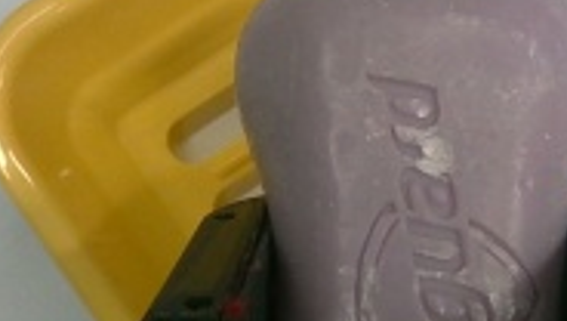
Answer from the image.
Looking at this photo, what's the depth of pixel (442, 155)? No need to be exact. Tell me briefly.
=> About 0.07 m.
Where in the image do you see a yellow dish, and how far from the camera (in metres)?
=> (81, 125), 0.14 m
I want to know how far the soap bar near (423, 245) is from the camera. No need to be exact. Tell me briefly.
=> Depth: 0.07 m.
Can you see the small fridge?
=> No.
